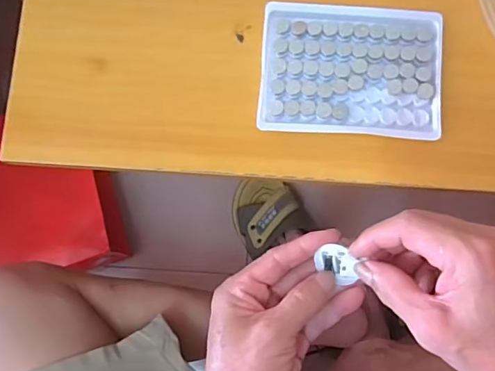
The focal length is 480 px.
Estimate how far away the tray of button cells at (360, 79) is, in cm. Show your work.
Edge pixels: (260, 73), (441, 73)
Physical span ≈ 13.2 cm
Span in pixels = 441 − 260 = 181 px
Distance = focal length × physical span / span in pixels = 480 × 13.2 / 181 = 35.0 cm
